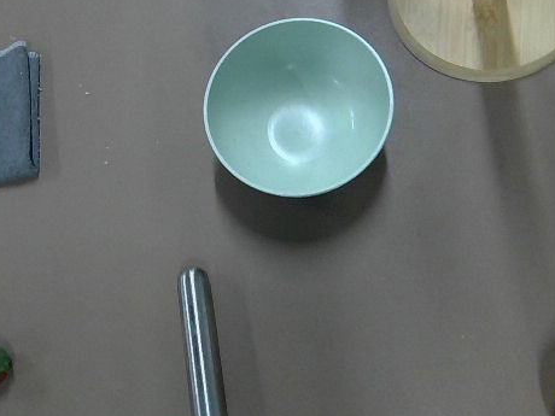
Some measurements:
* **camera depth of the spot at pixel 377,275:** 16 inches
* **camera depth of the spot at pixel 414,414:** 16 inches
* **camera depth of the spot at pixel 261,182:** 16 inches
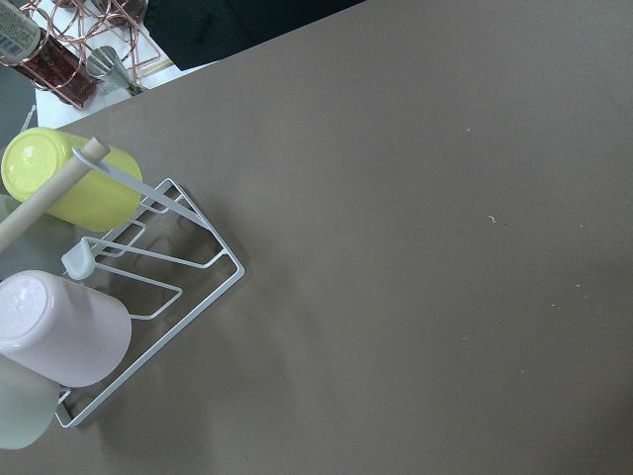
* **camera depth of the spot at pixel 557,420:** 14 inches
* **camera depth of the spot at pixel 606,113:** 16 inches
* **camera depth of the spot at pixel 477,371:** 15 inches
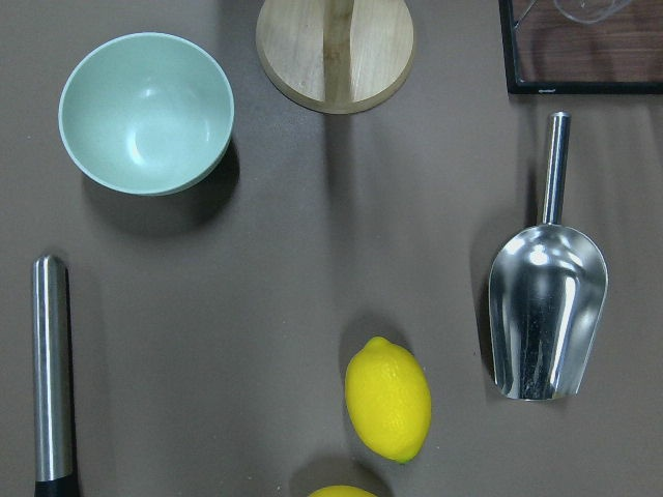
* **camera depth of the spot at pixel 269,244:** 16 inches
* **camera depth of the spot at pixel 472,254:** 17 inches
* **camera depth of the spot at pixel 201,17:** 18 inches
